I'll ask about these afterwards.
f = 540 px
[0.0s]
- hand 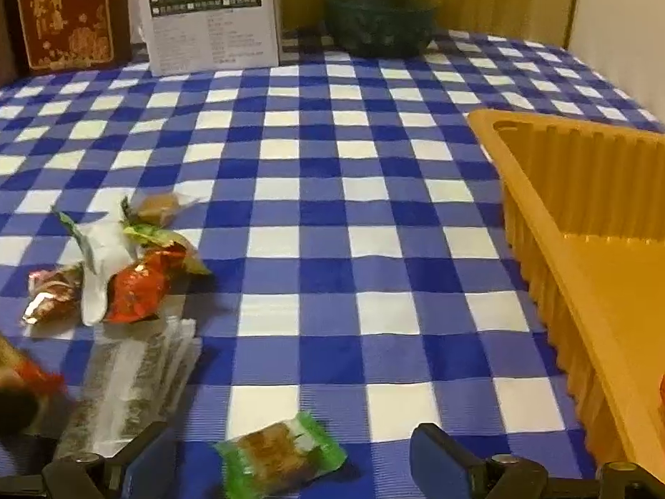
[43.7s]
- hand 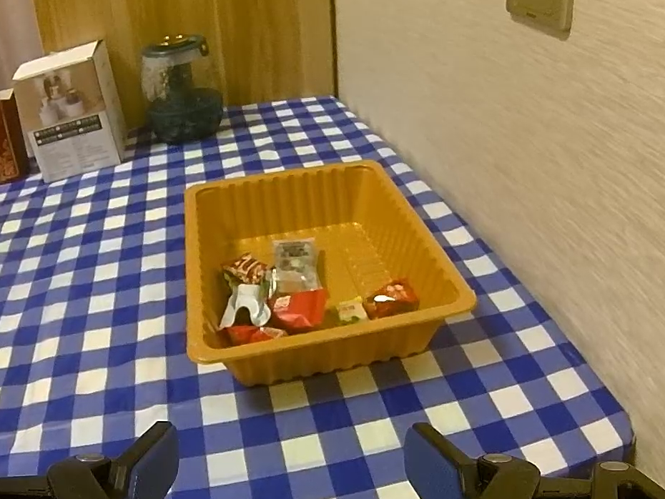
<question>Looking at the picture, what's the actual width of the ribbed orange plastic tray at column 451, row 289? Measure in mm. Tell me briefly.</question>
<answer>I'd put it at 212 millimeters.</answer>
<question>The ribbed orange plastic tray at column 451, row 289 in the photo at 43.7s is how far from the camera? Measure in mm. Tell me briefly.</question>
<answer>That's 402 millimeters.</answer>
